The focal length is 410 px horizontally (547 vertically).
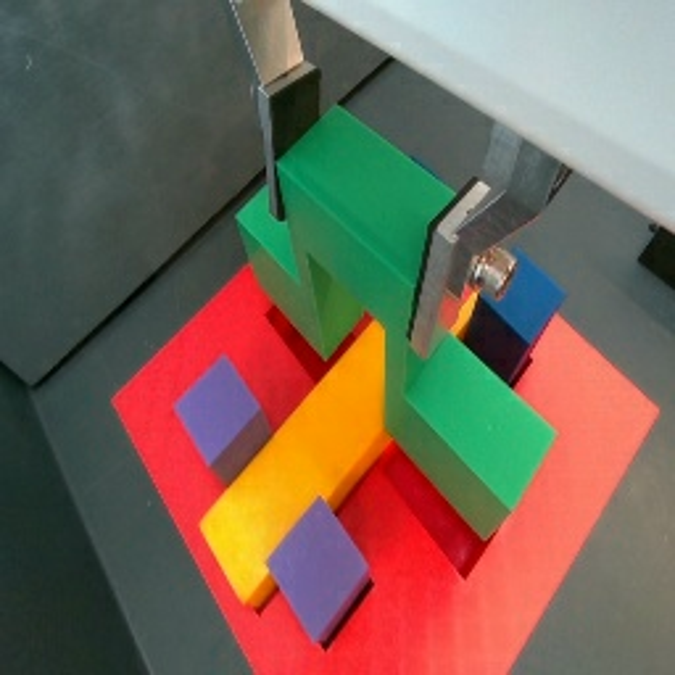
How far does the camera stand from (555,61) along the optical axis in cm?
5.8

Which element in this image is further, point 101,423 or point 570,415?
point 101,423

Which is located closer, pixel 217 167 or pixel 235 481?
pixel 235 481

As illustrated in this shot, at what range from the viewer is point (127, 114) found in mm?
324

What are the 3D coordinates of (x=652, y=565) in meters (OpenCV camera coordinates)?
(0.197, 0.103, 0.250)

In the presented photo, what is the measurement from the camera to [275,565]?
0.16 m

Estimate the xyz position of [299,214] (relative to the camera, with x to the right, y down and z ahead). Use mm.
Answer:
(-12, -36, 159)

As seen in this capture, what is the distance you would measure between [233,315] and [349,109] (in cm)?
22.9

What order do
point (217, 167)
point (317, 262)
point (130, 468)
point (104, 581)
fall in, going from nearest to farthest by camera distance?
point (317, 262), point (104, 581), point (130, 468), point (217, 167)

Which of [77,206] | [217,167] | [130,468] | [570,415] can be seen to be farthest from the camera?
[217,167]

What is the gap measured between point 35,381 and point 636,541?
43.1 cm

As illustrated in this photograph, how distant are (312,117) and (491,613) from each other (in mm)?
190

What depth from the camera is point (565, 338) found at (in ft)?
0.82

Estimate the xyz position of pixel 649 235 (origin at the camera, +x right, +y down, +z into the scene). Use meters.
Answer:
(0.261, -0.064, 0.333)

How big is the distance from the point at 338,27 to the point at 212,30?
0.402 feet

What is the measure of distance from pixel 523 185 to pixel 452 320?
0.158ft

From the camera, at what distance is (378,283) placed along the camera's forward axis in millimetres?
138

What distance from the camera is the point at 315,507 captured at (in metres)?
0.17

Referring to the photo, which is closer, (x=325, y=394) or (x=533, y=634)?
(x=325, y=394)

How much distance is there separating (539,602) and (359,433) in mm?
107

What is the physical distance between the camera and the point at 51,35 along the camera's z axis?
29.6 centimetres

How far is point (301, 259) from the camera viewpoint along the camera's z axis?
18.1 centimetres

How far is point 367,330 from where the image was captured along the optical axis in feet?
0.75
